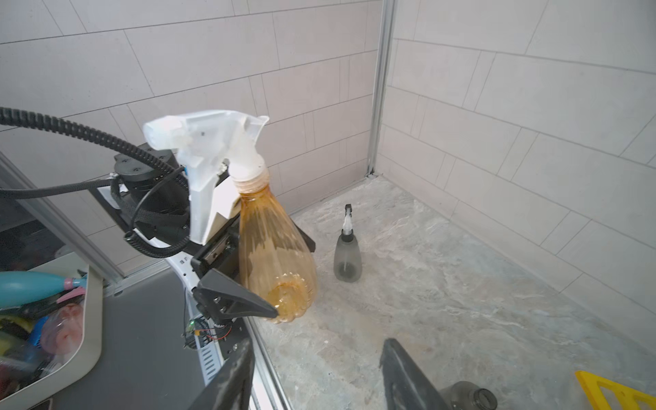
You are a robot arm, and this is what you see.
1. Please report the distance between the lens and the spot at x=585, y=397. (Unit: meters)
0.459
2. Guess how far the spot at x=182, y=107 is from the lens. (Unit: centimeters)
58.1
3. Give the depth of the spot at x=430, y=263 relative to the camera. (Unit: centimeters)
68.5
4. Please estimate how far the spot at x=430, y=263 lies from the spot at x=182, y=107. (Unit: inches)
31.1
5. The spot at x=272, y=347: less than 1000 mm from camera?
Yes
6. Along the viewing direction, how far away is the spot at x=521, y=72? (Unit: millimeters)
515
